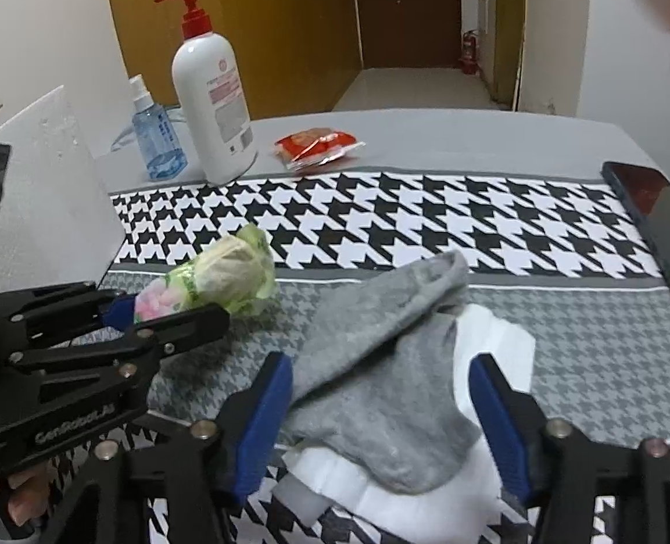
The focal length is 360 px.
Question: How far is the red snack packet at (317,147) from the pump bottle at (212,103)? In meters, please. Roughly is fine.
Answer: approx 0.11 m

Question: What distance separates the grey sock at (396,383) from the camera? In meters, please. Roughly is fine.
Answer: Close to 0.13 m.

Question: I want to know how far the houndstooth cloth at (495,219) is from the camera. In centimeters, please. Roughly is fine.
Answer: 24 cm.

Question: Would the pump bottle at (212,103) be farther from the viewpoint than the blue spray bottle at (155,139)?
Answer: No

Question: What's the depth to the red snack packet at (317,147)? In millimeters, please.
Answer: Maybe 307 mm.

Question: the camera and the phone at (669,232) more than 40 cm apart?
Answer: No

